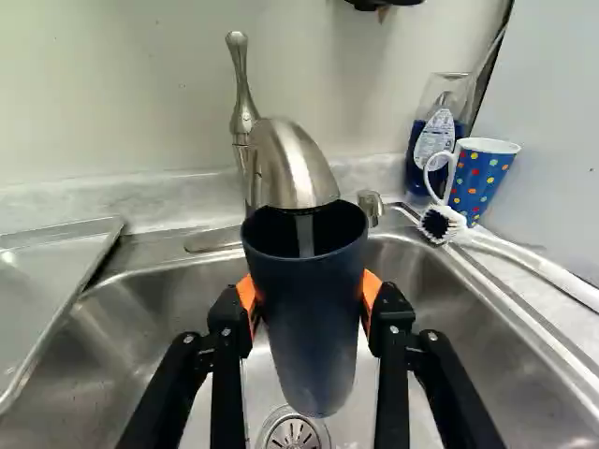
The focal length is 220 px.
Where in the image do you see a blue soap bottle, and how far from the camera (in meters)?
(431, 141), 0.405 meters

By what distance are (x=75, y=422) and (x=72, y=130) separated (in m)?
0.408

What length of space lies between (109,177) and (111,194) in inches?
1.17

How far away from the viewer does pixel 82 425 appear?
261mm

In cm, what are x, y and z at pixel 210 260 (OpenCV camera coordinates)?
(-15.5, 4.3, 35.4)

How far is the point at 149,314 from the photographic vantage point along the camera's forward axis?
356mm

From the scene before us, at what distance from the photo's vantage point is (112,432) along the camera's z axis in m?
0.295

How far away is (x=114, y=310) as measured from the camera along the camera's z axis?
0.321 meters

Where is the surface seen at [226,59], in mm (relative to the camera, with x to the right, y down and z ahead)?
(-123, -265, 336)

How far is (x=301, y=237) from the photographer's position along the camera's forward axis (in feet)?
0.493

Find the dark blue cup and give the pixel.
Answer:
(311,340)

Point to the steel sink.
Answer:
(441, 328)

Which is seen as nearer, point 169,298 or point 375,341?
point 375,341

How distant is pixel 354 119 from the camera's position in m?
0.429

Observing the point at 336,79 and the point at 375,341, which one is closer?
the point at 375,341

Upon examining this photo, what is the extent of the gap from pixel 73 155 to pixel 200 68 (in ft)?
0.834

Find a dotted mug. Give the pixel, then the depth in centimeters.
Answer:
[480, 182], 35.4 centimeters

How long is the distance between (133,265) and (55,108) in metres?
0.260

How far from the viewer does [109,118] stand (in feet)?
1.123

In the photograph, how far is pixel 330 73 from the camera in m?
0.377

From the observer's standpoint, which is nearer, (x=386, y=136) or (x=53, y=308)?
(x=53, y=308)

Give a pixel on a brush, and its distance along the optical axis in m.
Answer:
(443,224), 0.356 m
